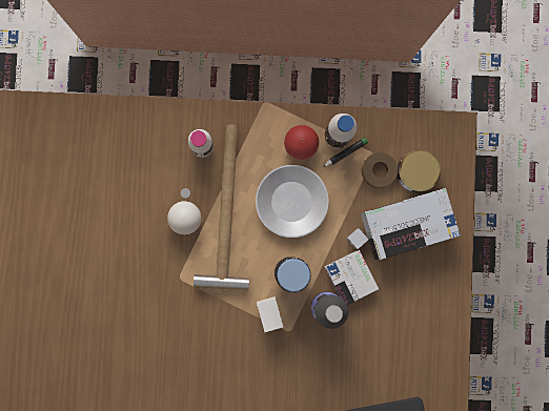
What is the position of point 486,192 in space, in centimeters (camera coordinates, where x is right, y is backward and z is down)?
(66.1, -224.0, -3.9)

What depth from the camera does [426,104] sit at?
7.390ft

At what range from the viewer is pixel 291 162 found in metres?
1.472

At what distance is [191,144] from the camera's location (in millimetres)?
1379

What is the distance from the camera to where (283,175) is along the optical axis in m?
1.457

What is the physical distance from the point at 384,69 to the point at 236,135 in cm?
95.1

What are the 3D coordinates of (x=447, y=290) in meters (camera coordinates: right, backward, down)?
(0.353, -1.465, 0.174)

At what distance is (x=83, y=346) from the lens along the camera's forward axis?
144.0 cm

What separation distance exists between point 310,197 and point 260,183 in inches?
4.26

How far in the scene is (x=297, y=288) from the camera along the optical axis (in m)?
1.327

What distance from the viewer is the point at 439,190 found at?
4.630ft

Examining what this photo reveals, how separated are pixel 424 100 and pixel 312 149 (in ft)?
3.105

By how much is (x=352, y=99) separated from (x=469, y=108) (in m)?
0.368

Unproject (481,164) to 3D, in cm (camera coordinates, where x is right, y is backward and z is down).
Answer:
(64.5, -224.5, -12.8)

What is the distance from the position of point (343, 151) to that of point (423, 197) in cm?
18.6

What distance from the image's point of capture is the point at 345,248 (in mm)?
1465

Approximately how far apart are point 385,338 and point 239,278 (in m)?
0.323

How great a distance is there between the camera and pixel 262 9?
5.991 ft
